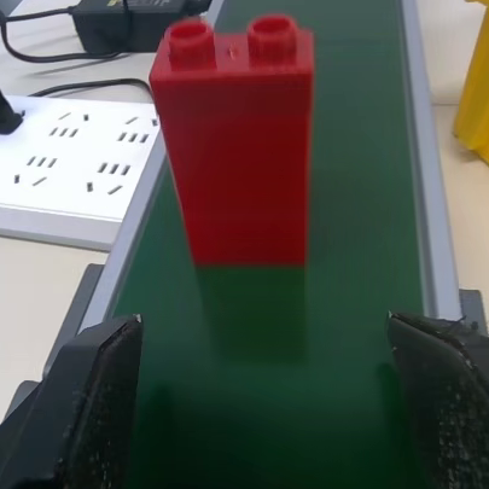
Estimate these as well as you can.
Input: If the red block located at column 233, row 93 slid steadily leftward across the picture while the white power strip located at column 56, row 181 stayed put, would their side-to-side gap shrink at first?
Output: yes
Input: If a spotlight sweeping sideways lit the white power strip located at column 56, row 181 first and then the red block located at column 233, row 93, which way was it moving, left or right?
Output: right
